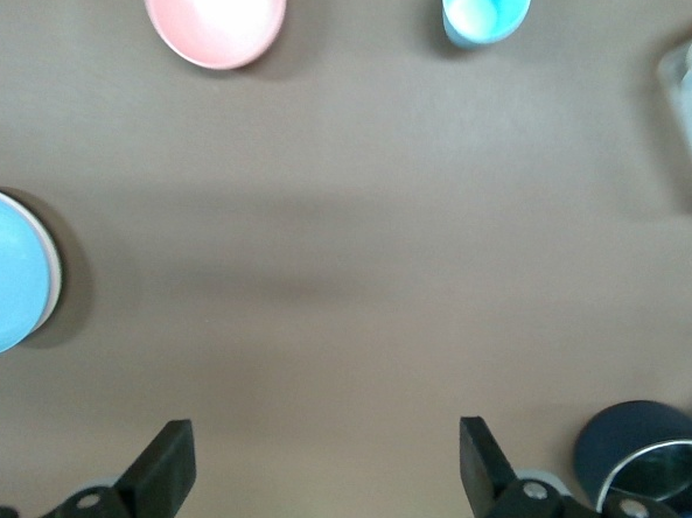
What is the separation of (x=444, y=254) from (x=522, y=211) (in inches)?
3.95

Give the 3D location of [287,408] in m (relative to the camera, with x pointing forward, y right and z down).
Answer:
(0.588, -0.076, 0.195)

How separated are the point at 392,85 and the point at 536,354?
358 mm

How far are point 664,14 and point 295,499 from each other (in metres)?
0.723

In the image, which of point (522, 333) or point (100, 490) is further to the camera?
point (522, 333)

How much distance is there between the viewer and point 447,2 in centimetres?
45.1

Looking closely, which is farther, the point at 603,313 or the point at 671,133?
the point at 603,313

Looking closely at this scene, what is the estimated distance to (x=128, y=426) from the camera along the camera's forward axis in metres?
0.616

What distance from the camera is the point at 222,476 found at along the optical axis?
2.037ft

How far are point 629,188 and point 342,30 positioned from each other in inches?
14.15

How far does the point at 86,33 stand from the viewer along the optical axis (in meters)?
0.508

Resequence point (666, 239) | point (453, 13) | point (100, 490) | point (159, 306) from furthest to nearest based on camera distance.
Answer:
point (159, 306)
point (666, 239)
point (453, 13)
point (100, 490)

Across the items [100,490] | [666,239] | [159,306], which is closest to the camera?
[100,490]

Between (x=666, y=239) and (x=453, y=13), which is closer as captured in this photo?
(x=453, y=13)

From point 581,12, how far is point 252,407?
1.954 feet

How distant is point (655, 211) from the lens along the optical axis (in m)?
0.492

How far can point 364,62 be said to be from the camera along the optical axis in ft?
1.598

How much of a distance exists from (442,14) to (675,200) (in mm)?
327

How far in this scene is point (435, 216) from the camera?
51.6cm

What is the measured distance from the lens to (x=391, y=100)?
19.43 inches

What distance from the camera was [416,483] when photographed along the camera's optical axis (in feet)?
1.957

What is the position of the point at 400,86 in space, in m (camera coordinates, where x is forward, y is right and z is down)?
(0.489, 0.060, -0.188)

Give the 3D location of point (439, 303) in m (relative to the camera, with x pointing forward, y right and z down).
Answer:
(0.538, 0.112, 0.054)
